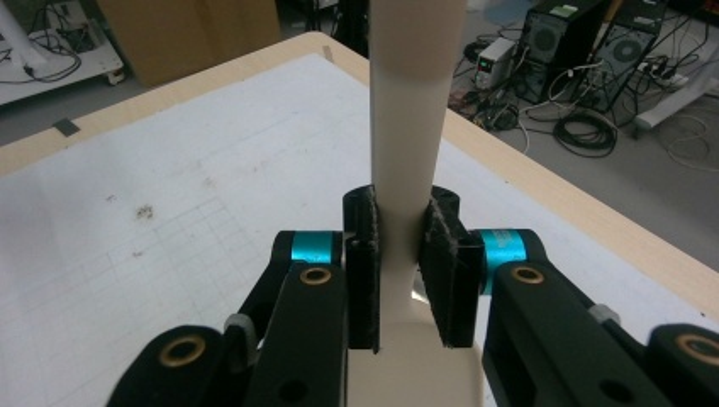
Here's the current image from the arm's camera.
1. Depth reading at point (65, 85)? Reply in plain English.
The camera sees point (65, 85) at a depth of 177.9 centimeters.
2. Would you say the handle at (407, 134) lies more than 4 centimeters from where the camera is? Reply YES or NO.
YES
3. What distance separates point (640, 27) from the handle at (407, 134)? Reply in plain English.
The Euclidean distance from point (640, 27) to the handle at (407, 134) measures 165.3 centimeters.
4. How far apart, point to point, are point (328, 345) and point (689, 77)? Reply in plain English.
Point (328, 345) and point (689, 77) are 220.4 centimeters apart.
